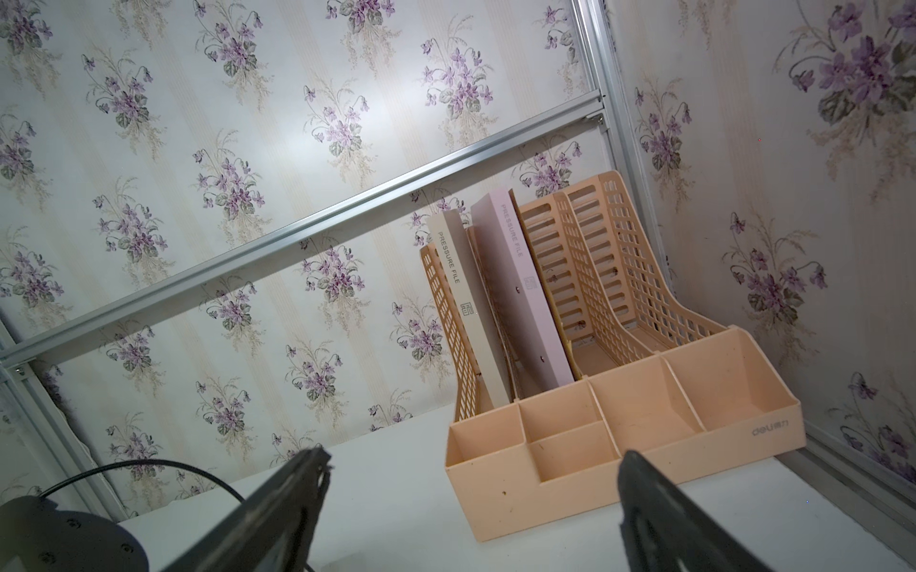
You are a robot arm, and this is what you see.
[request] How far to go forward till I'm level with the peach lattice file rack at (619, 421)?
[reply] 0.192 m from the fingertips.
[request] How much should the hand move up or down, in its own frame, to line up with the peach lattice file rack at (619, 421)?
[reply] You'd move 0.195 m down.
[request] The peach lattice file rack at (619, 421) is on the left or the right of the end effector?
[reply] right
